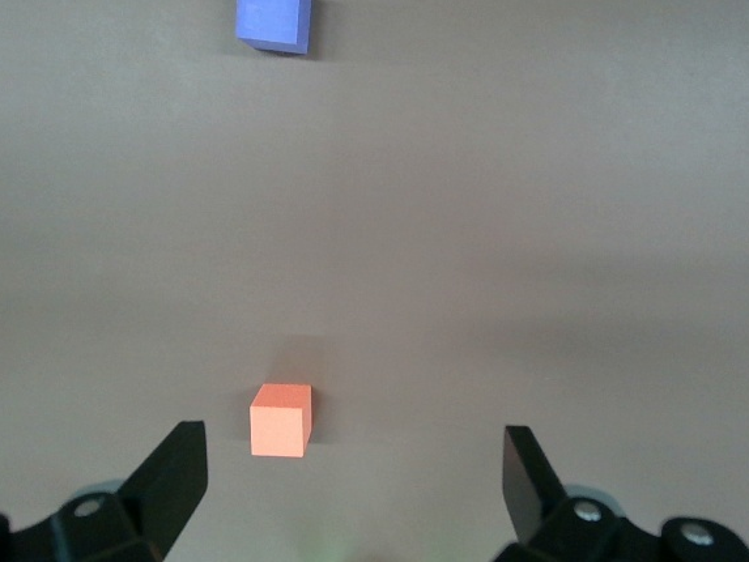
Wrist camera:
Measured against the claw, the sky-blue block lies left.
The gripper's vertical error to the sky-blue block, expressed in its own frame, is 26 cm up.
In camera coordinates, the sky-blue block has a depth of 48 cm.
